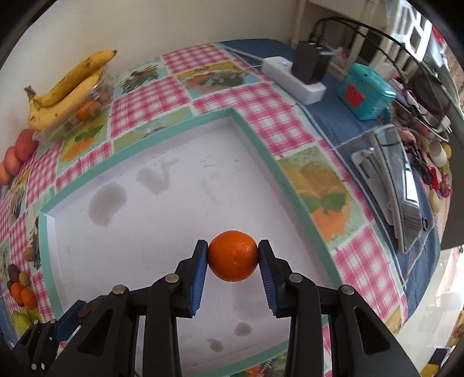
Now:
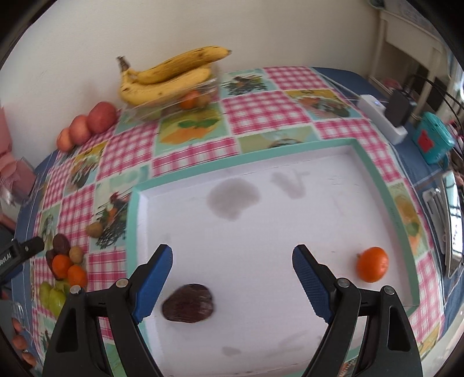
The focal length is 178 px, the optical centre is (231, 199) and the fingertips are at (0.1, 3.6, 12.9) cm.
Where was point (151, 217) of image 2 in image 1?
[58, 234]
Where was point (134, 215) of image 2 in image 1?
[44, 236]
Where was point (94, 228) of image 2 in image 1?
[27, 253]
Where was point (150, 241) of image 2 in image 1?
[60, 256]
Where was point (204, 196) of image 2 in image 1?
[87, 207]
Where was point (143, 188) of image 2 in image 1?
[46, 210]
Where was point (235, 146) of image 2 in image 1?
[111, 150]
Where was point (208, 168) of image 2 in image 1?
[85, 180]
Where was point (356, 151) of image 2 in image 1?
[236, 121]
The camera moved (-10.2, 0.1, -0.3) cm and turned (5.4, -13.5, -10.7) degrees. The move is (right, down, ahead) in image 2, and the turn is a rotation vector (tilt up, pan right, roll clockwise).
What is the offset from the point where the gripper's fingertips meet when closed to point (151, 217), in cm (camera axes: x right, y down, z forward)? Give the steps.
Same point in image 1: (58, 234)
Lens distortion: too large to triangulate
Depth by eye ≈ 20.1 cm
Right of the camera ≈ -9.7 cm
Down from the camera ≈ 2.2 cm
Offset = (right, down, depth) − fingertips = (-9.7, 2.2, 20.1) − (0.1, 3.6, 12.9) = (-9.8, -1.4, 7.2) cm
Would closing now pinch that exact spot? no
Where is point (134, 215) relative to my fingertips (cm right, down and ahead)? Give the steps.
Same point in image 1: (44, 236)
Lens distortion: too large to triangulate
Depth by eye ≈ 18.2 cm
Right of the camera ≈ -11.0 cm
Down from the camera ≈ 1.8 cm
Offset = (right, down, depth) − fingertips = (-11.0, 1.8, 18.2) − (0.1, 3.6, 12.9) = (-11.1, -1.8, 5.3) cm
Would closing now pinch that exact spot? no
